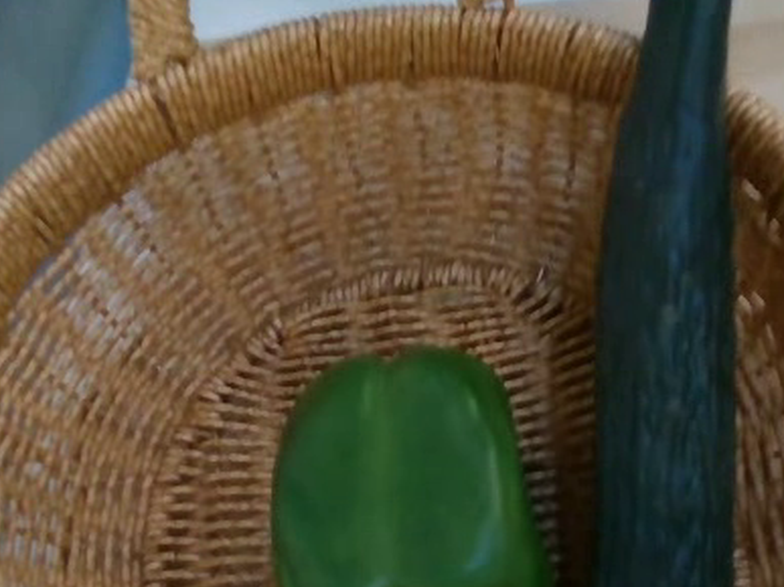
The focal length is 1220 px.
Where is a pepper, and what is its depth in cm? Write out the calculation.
Pixel: (406, 519)
Edge pixels: (272, 561), (527, 496)
Apparent size = sqrt((527 - 272)^2 + (561 - 496)^2) = 263 px
Real size: about 6.6 cm
Distance from the camera = focal length * real size / apparent size = 1220 * 6.6 / 263 = 30.6 cm
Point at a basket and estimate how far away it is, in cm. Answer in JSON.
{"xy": [39, 511], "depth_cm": 35.1}
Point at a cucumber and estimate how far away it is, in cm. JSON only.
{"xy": [663, 488], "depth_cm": 29.3}
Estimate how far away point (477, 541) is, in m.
0.291
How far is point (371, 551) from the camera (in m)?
0.292
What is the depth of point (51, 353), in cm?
35.6
